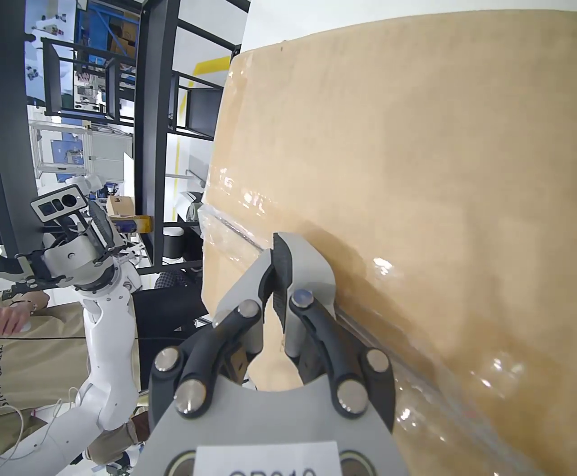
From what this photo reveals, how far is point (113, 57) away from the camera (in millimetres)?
1113

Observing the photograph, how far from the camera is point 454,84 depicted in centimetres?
6.2

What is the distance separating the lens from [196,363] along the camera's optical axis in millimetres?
61

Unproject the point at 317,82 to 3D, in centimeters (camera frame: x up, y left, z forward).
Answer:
(7.5, -1.8, 10.2)

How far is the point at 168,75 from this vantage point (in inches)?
19.52

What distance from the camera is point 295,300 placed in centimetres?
7.7

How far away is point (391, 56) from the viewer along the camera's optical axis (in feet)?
0.252

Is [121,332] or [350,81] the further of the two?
[121,332]

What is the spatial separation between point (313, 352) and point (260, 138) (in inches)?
4.80

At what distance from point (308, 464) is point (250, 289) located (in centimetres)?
5.9

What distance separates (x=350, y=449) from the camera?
45 mm

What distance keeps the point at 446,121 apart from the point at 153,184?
0.694m

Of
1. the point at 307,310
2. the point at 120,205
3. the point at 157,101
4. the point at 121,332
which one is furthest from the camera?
the point at 120,205

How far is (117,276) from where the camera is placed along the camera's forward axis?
35.1 centimetres

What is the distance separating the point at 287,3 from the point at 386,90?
0.413 metres

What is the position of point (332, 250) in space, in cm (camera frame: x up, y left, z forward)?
(-0.8, -2.5, 10.9)

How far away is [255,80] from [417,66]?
10.4 centimetres

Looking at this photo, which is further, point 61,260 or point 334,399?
point 61,260

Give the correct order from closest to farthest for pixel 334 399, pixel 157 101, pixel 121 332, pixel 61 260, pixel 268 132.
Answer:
pixel 334 399, pixel 268 132, pixel 61 260, pixel 121 332, pixel 157 101

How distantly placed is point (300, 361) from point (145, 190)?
84.6 cm

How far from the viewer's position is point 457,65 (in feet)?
0.203

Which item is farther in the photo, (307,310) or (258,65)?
(258,65)

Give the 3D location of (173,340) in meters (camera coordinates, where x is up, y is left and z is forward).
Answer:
(-0.364, 0.374, 0.746)
